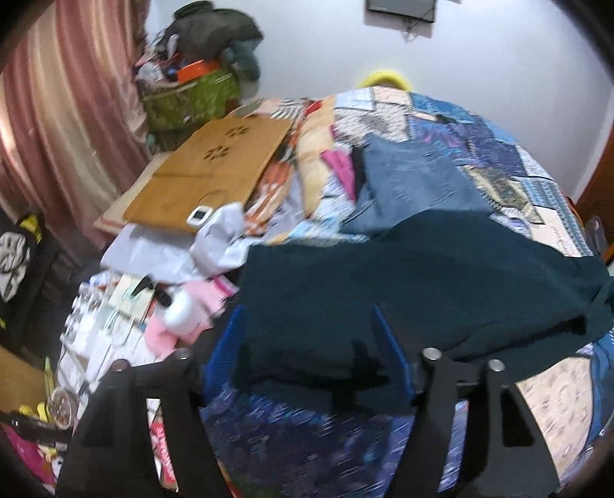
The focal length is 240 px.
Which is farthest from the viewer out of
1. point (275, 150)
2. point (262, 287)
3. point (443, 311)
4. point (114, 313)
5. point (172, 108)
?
point (172, 108)

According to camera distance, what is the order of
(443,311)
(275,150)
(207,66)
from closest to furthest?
(443,311)
(275,150)
(207,66)

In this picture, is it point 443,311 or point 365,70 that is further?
point 365,70

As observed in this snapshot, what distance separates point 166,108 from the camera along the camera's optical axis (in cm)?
107.9

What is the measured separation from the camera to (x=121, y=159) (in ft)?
3.27

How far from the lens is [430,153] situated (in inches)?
17.53

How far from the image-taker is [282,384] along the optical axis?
17.9cm

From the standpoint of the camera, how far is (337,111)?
615 mm

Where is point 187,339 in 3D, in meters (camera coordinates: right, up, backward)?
(-0.193, -0.147, -0.326)

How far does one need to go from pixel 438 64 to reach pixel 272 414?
66.88 inches

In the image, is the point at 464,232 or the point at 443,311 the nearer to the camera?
the point at 443,311

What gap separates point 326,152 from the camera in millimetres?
481

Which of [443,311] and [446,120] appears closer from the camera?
[443,311]

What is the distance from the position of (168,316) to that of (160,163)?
89.3 cm

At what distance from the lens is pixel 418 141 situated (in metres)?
0.48

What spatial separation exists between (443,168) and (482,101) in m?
1.35

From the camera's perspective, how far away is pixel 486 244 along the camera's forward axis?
227 millimetres

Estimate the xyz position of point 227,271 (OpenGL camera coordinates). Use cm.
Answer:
(-13.8, -3.9, -39.3)

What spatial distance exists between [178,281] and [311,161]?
381 millimetres

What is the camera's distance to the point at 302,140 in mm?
582

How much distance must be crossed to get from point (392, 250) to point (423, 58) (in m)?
1.47

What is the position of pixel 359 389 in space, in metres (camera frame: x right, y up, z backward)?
(0.041, -0.110, -0.158)

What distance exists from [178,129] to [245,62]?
2.016 feet
